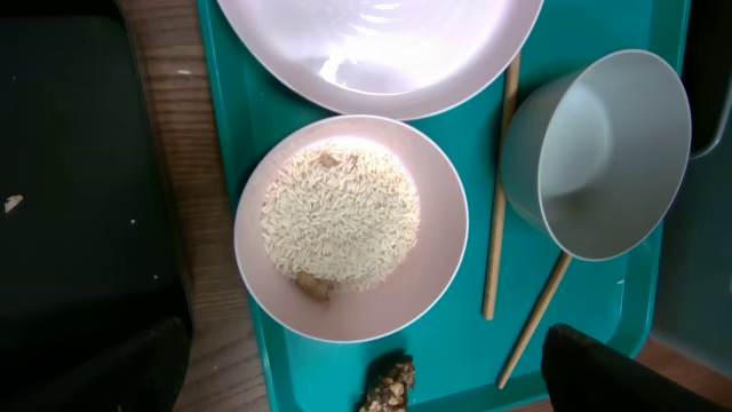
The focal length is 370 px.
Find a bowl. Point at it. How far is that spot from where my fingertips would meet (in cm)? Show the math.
Where the fingertips would meet: pixel (363, 338), depth ≈ 9.5 cm
Bowl: pixel (364, 315), depth ≈ 21.3 cm
Forward = object depth − fingertip depth = 21.3 − 9.5 = 11.8 cm
Right of the fingertips ≈ -0.1 cm
Down from the fingertips ≈ 2.8 cm
Total distance = √(forward² + right² + down²) = √(11.8² + (-0.1)² + 2.8²) = 12.1 cm
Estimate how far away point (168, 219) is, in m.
0.21
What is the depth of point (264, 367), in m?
0.23
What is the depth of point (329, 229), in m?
0.21
